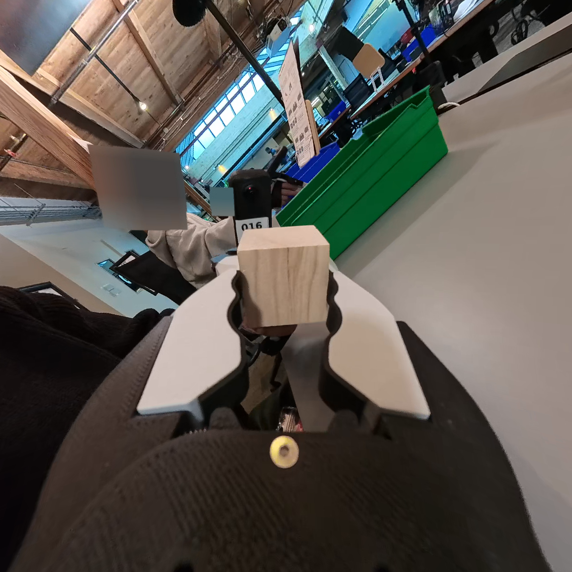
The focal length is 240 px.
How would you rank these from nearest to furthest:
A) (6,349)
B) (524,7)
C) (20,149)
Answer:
(6,349) → (524,7) → (20,149)

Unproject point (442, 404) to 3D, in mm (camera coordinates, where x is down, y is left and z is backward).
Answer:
(32, -42, -64)

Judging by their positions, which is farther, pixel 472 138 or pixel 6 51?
pixel 6 51

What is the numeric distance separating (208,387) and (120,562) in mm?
33

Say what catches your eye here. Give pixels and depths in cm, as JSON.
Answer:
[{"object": "wooden ceiling", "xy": [108, 77], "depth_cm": 344.5}]

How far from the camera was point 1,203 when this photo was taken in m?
3.24

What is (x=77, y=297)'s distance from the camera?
3.33 meters

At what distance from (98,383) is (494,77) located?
82.9cm

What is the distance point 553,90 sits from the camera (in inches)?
12.00

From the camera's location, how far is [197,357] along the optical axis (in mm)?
76

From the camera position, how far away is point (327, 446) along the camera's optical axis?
0.169 ft

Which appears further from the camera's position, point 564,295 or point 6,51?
point 6,51

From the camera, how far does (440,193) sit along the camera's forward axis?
1.075 ft

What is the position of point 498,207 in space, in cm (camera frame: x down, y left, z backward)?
(-7.8, -21.1, -23.8)

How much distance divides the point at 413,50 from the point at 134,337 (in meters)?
2.86

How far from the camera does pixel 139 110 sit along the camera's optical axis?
4456 millimetres

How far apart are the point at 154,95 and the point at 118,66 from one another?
3.670ft

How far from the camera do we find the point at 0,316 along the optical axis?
0.25m
